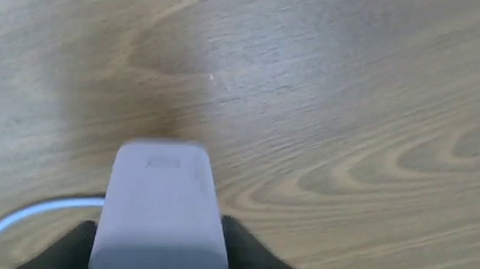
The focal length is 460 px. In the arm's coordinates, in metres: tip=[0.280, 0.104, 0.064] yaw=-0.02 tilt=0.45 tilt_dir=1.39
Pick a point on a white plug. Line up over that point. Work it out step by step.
White plug: at (158, 257)
Where the gripper would land: (159, 230)
Offset right in the picture ~ -0.001 m
Offset up in the picture ~ 0.017 m (measured parallel to the ground, though from here the point appears below the landing spot)
Picture right, in the arm's axes = (cos(yaw), sin(yaw)) = (cos(-0.02), sin(-0.02)) = (1.000, -0.020)
Picture up, in the arm's axes = (-sin(yaw), cos(yaw)) = (0.020, 1.000)
Move = offset right * picture right + offset up * picture up = -0.001 * (1.000, -0.020) + 0.017 * (0.020, 1.000) = (-0.001, 0.017) m
Goal = tip + move = (0.280, 0.104) + (-0.001, 0.017) = (0.279, 0.121) m
Distance to move = sqrt((-0.001)**2 + 0.017**2) = 0.017 m
Lined up to begin with (within 0.02 m)? 0.017 < 0.02, so yes
